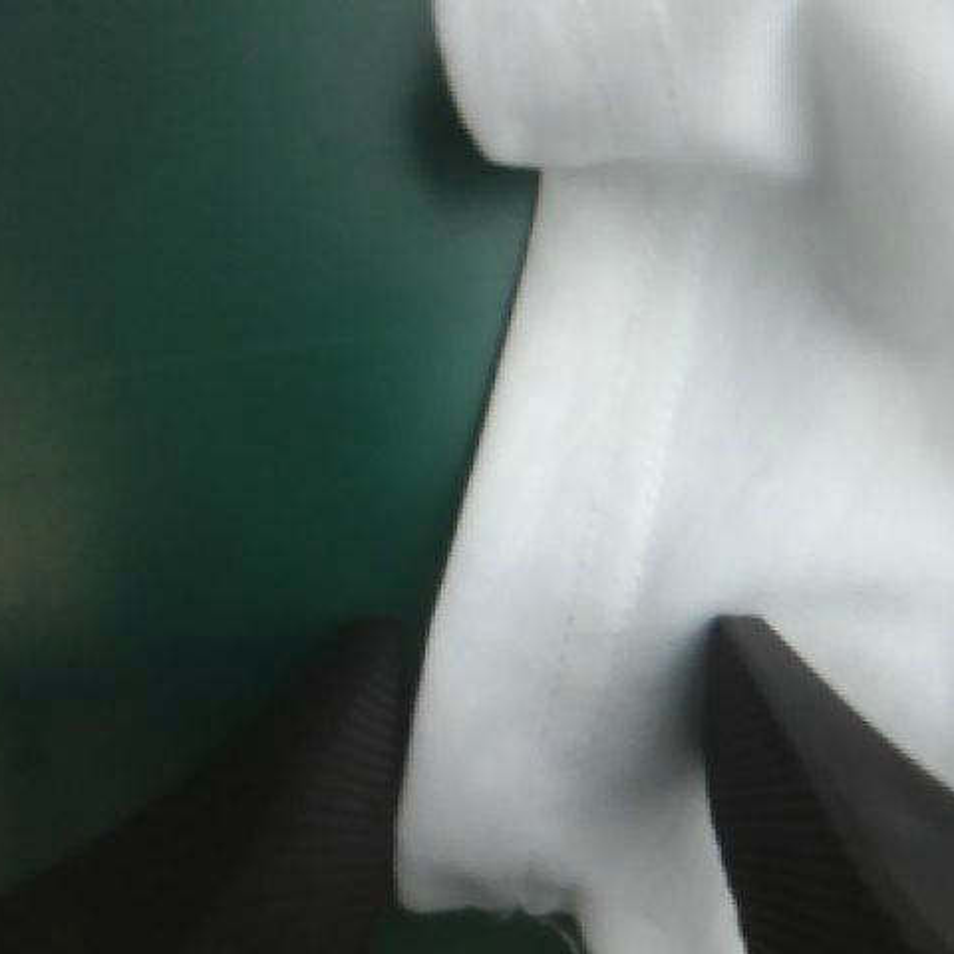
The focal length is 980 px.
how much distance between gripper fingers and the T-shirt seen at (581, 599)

1.2 cm

